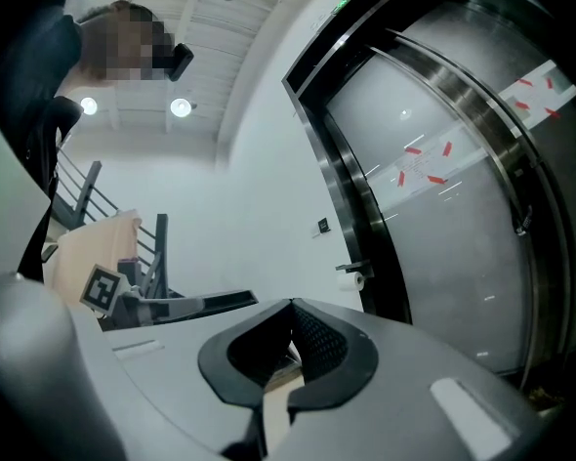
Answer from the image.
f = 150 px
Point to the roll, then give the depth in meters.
x=349, y=280, 0.7 meters
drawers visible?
no
